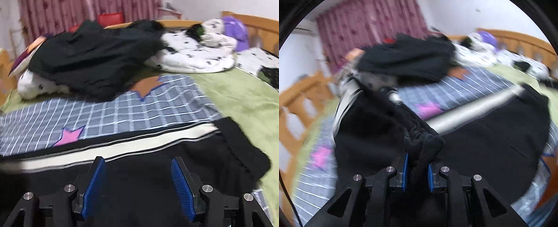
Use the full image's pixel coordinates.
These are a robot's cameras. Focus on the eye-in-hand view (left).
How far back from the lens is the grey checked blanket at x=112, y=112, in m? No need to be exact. 0.44 m
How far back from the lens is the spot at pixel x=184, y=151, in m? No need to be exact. 0.24 m
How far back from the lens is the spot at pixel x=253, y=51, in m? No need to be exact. 0.74 m
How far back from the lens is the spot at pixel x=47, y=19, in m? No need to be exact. 1.65 m
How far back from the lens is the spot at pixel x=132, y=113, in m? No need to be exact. 0.43 m
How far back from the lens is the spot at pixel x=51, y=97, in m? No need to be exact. 0.62 m
